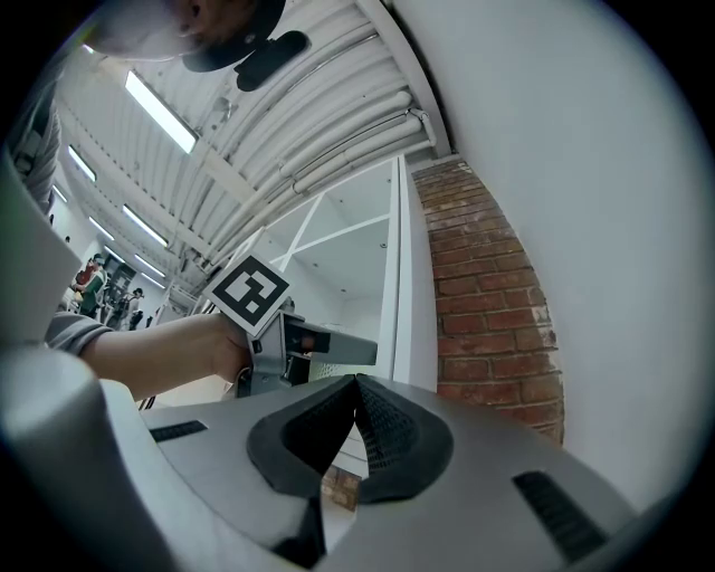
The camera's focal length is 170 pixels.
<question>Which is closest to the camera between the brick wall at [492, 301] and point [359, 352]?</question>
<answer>Point [359, 352].</answer>
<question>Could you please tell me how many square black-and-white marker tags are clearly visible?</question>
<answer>One marker tag</answer>
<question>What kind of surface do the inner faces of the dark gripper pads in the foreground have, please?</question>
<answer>A bumpy, textured surface</answer>
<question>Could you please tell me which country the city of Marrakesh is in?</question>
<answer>Marrakesh is in Morocco.</answer>
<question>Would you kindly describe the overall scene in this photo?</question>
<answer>This is a wide, fisheye view of an indoor space, seen from a gripper with dark, pointed finger pads in the foreground. A person's hand holds another grey device near an open white cabinet, with a strip of red brick and a pale wall to the right. Long lights hang from a white ceiling with exposed pipes, and a few people can be seen in the distance on the left.</answer>
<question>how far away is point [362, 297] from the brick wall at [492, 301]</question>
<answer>0.374 metres.</answer>
